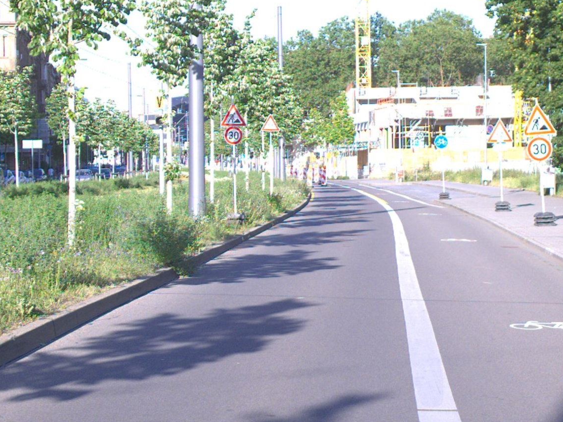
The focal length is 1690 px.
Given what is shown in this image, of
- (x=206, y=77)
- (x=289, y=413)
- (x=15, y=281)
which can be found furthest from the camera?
(x=206, y=77)

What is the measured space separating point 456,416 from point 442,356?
319 cm

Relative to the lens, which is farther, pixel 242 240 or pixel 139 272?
pixel 242 240

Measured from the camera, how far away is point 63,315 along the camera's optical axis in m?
15.1

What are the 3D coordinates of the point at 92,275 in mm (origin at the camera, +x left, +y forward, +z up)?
(2046, 18316, -695)

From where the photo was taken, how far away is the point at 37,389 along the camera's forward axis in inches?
451

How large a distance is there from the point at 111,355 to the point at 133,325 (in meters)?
2.17

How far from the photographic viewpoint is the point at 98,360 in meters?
13.1

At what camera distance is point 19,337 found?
44.0 feet

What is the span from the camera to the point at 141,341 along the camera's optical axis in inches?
567

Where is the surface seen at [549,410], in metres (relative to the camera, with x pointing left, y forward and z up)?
(-1.71, 10.80, -1.26)

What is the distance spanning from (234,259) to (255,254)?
170cm

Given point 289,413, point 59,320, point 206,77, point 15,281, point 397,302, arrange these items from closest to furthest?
point 289,413 < point 59,320 < point 15,281 < point 397,302 < point 206,77

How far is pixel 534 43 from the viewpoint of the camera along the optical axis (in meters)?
76.3

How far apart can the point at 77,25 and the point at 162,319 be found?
301 inches

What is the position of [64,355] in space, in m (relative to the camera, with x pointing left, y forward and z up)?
(1.72, 13.50, -1.14)

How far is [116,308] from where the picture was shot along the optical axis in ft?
55.3

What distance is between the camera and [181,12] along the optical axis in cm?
3223

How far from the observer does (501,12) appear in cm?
7759

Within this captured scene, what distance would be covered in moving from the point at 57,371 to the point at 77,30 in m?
11.3

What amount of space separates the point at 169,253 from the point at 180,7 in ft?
36.2

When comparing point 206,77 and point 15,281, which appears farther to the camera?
point 206,77

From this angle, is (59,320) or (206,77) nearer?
(59,320)
